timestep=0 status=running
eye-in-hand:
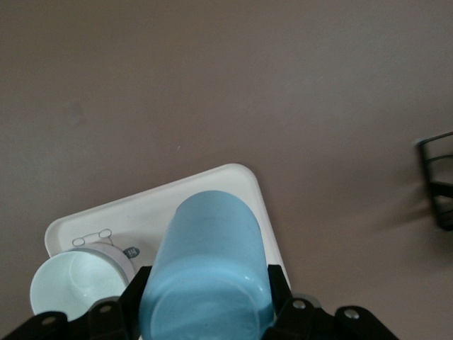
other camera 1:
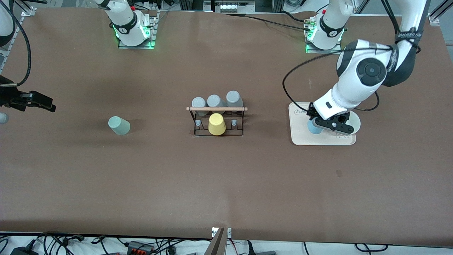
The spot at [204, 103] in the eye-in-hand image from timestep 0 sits 36.4 cm from the camera.
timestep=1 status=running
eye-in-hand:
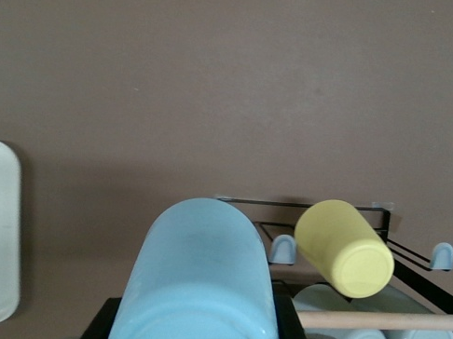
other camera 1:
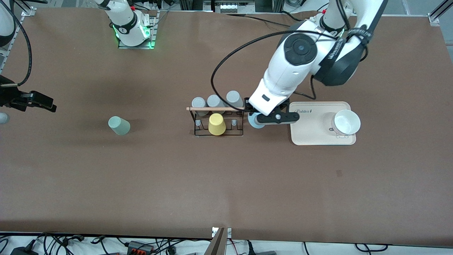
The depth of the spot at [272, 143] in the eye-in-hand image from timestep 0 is 37.0 cm.
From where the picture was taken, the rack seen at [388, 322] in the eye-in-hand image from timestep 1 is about 30.2 cm away.
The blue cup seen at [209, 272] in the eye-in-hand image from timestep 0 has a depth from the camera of 11.2 cm.
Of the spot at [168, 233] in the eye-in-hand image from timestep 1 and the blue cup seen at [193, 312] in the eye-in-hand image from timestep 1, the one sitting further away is the spot at [168, 233] in the eye-in-hand image from timestep 1.
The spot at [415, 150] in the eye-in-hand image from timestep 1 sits 47.5 cm from the camera.
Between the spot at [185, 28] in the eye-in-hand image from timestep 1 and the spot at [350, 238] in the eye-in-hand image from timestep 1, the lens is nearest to the spot at [350, 238] in the eye-in-hand image from timestep 1.
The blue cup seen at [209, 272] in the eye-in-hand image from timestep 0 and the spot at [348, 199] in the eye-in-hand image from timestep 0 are 32.0 cm apart.
